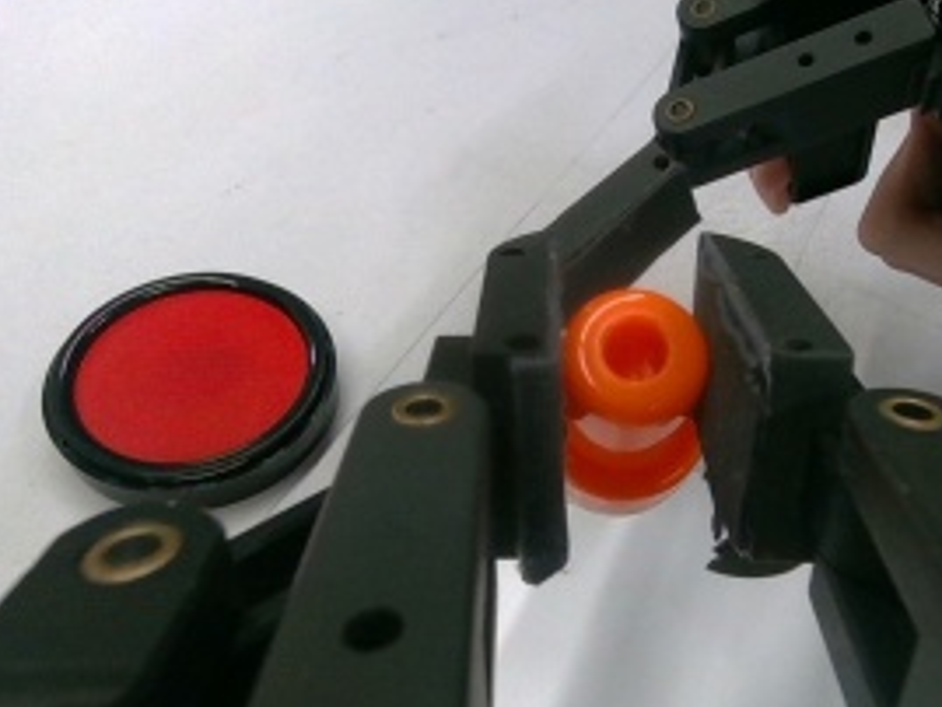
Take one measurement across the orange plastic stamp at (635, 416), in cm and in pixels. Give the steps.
Actual span ≈ 3.2 cm
Endpoints: (635, 292), (635, 509)
Apparent span = 509 − 292 = 217 px
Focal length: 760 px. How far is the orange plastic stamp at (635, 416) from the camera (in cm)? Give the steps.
Depth = focal length × actual span ÷ apparent span = 760 × 3.2 ÷ 217 = 11.2 cm
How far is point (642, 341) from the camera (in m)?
0.107
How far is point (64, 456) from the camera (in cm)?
17.4
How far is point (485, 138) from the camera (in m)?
0.289
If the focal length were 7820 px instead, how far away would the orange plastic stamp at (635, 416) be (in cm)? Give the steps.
Depth = focal length × actual span ÷ apparent span = 7820 × 3.2 ÷ 217 = 115.3 cm
